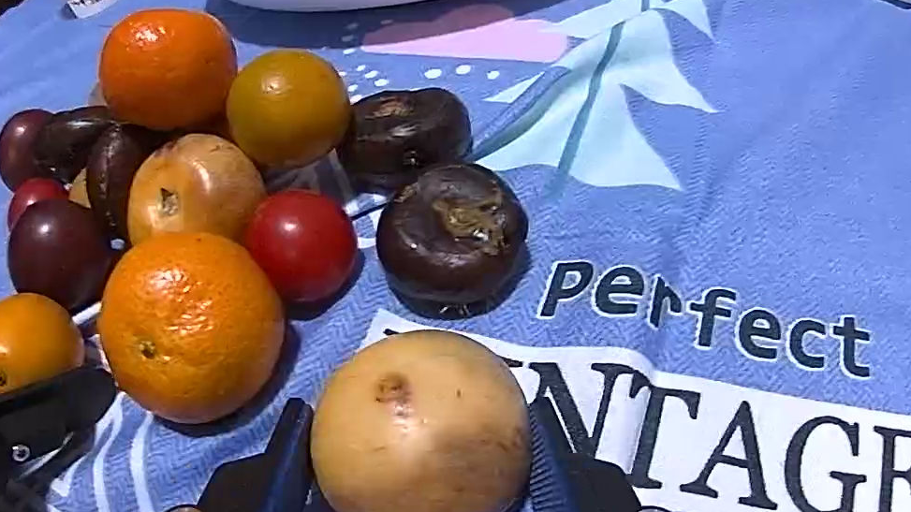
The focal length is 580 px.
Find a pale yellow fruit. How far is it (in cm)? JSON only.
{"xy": [419, 434], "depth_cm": 9.8}
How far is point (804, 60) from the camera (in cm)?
20.7
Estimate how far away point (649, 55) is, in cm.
20.6
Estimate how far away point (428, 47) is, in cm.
23.9
